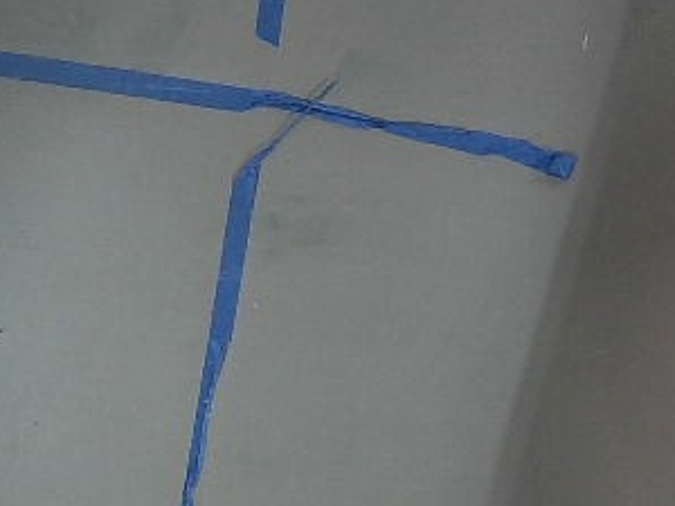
How far is the spot at (471,118) from me, looking through this camera in millimeters? Digits only.
438
From this vantage point, how far off is the spot at (586,495) in millimeters? Digits only.
479
Give me the range from the camera to the spot at (293,111). (Unit: millimeters) Digits only.
426
the spot at (136,230) further than 1000 millimeters from cam
no
What's the camera depth reading for the spot at (352,464) in millimeters? Digits only.
459
